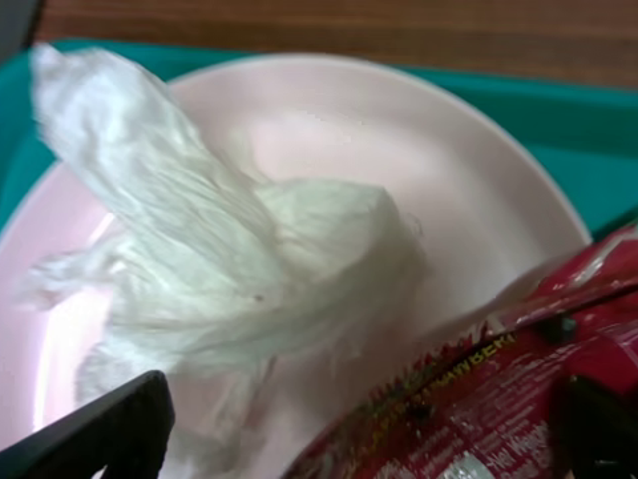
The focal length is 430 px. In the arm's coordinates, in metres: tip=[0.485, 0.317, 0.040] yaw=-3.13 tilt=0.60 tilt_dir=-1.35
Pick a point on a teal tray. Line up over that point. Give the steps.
Teal tray: at (626, 145)
Going straight down, the gripper lands at: (379, 372)
Gap right in the image ~ 0.075 m
Gap up in the image ~ 0.068 m
Image right, in the arm's axes = (cos(yaw), sin(yaw)) = (cos(-3.13), sin(-3.13)) = (-1.000, -0.012)
Image up, in the arm's axes = (-sin(yaw), cos(yaw)) = (0.012, -1.000)
Move = gap right * image right + gap up * image up = 0.075 * (-1.000, -0.012) + 0.068 * (0.012, -1.000) = (-0.074, -0.069) m
Target = tip + move = (0.485, 0.317) + (-0.074, -0.069) = (0.411, 0.248) m
Length of the move = sqrt((-0.074)**2 + (-0.069)**2) = 0.101 m
Lined up already (within 0.02 m)? 0.101 >= 0.02, so no
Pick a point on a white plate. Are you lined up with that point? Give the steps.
White plate: at (346, 120)
Going straight down, the gripper lands at: (379, 372)
Gap right in the image ~ -0.010 m
Gap up in the image ~ 0.076 m
Image right, in the arm's axes = (cos(yaw), sin(yaw)) = (cos(-3.13), sin(-3.13)) = (-1.000, -0.012)
Image up, in the arm's axes = (-sin(yaw), cos(yaw)) = (0.012, -1.000)
Move = gap right * image right + gap up * image up = -0.010 * (-1.000, -0.012) + 0.076 * (0.012, -1.000) = (0.011, -0.076) m
Target = tip + move = (0.485, 0.317) + (0.011, -0.076) = (0.496, 0.241) m
Length of the move = sqrt(0.011**2 + (-0.076)**2) = 0.077 m
Lined up (within 0.02 m)? 0.077 >= 0.02, so no
